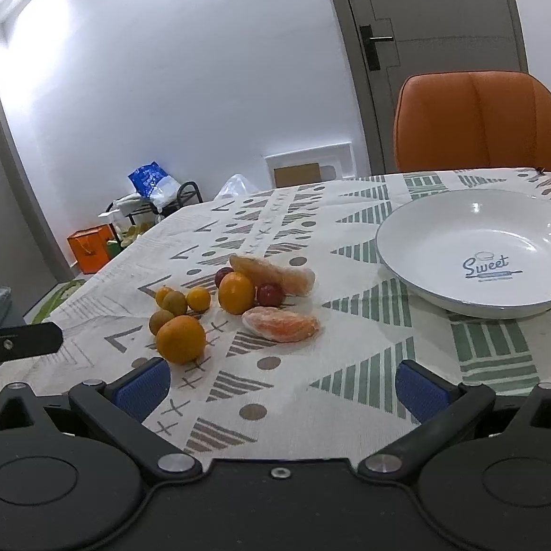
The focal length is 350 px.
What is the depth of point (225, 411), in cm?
23.2
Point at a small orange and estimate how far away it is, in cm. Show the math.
Pixel: (237, 289)
Opposite edges: (234, 314), (238, 273)
Size in pixels = √((238 − 234)² + (314 − 273)²) = 41 px
Actual size ≈ 3.8 cm
Depth = focal length × actual size ÷ size in pixels = 350 × 3.8 ÷ 41 = 32.4 cm
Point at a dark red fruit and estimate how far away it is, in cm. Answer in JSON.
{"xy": [269, 294], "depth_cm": 31.4}
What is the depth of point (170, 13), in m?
1.453
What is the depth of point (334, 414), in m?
0.208
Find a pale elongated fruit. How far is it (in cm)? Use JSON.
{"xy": [298, 281], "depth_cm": 30.5}
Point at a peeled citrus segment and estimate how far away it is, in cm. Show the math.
Pixel: (279, 326)
Opposite edges: (242, 318), (315, 333)
Size in pixels = √((315 − 242)² + (333 − 318)²) = 75 px
Actual size ≈ 6.3 cm
Depth = focal length × actual size ÷ size in pixels = 350 × 6.3 ÷ 75 = 29.4 cm
